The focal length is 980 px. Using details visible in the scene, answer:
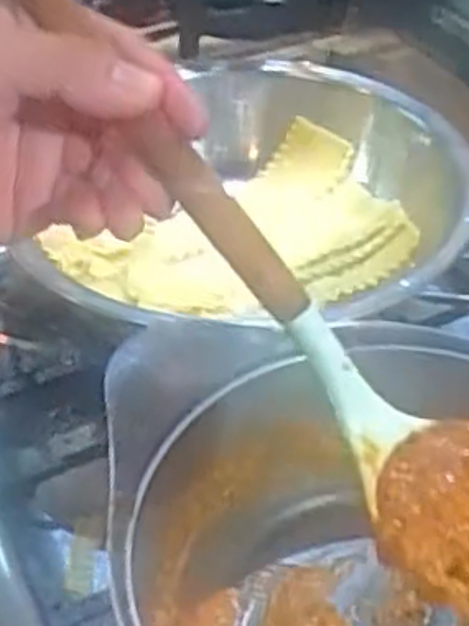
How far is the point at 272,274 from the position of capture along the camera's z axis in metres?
0.364

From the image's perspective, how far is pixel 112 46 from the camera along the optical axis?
14.51 inches

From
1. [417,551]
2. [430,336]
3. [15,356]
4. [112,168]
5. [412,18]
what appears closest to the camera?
[417,551]

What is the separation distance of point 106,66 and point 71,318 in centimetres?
52.3

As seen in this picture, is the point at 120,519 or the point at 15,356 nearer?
the point at 120,519

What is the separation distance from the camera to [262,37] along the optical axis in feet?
3.643

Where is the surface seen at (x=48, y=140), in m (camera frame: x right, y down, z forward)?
(-0.074, -0.069, 0.393)

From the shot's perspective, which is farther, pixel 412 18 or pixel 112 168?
pixel 412 18

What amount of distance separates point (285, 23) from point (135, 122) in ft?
2.809

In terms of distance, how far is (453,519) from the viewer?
342 mm

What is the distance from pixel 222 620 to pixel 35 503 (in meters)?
0.196

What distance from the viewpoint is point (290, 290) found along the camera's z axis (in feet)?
1.198

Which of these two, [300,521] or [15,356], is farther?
[15,356]

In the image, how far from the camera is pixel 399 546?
1.105 feet

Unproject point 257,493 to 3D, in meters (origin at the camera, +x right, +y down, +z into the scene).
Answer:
(0.015, 0.119, 0.651)

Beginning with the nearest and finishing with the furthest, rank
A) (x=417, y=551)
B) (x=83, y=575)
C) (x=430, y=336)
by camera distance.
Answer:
(x=417, y=551)
(x=430, y=336)
(x=83, y=575)

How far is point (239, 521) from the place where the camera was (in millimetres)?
652

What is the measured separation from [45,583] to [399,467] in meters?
0.370

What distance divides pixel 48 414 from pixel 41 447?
27mm

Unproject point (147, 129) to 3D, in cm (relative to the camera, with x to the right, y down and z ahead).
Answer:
(-3.2, -6.7, 36.0)

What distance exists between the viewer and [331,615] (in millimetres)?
593

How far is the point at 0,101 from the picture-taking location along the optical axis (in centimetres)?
35.4

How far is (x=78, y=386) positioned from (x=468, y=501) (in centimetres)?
50.1
